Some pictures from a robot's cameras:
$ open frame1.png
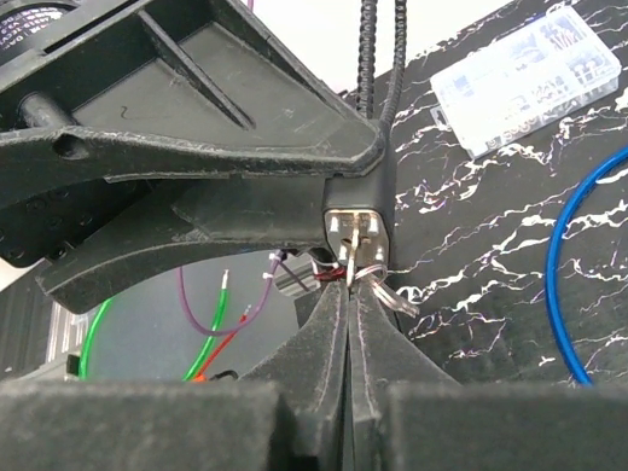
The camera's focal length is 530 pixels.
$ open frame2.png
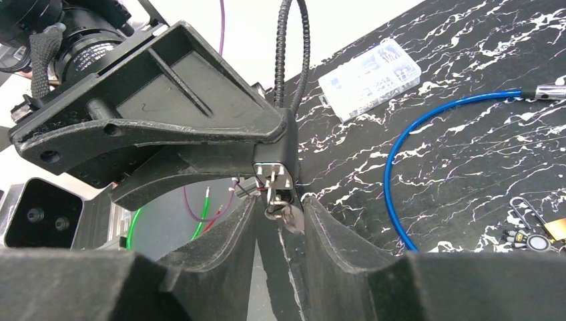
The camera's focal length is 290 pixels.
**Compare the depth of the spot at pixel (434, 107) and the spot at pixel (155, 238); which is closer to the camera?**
The spot at pixel (434, 107).

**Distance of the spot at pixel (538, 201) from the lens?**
45.2 centimetres.

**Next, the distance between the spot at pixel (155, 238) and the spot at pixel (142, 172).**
66.1 centimetres.

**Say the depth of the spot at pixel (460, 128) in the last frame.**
55.9 centimetres.

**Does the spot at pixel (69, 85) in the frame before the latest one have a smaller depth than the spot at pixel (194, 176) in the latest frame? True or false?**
True.

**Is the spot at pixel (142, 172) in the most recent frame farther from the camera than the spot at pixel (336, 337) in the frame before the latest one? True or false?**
True.

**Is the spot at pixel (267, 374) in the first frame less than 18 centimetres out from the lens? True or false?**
True.

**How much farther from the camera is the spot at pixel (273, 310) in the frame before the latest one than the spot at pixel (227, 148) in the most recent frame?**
53.2 centimetres.

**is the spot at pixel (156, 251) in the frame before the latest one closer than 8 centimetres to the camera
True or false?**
False.

